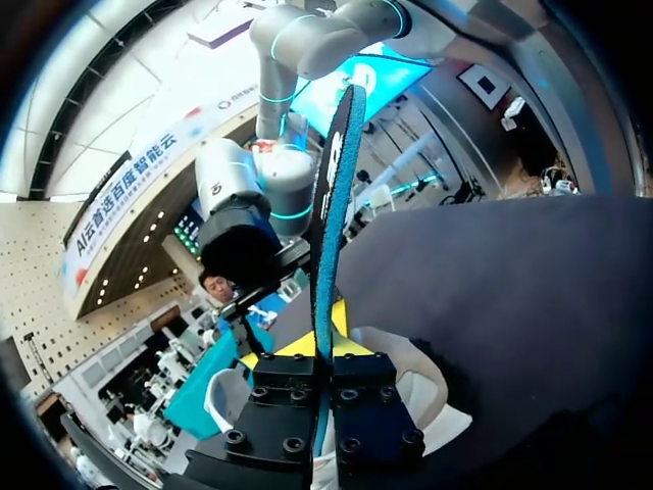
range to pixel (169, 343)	4.4 metres.
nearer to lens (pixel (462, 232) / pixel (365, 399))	Pixel (365, 399).
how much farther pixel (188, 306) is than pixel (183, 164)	1.5 metres.
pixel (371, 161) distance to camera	4.6 metres.
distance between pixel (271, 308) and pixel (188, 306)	7.2 metres.
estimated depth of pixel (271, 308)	1.3 metres.
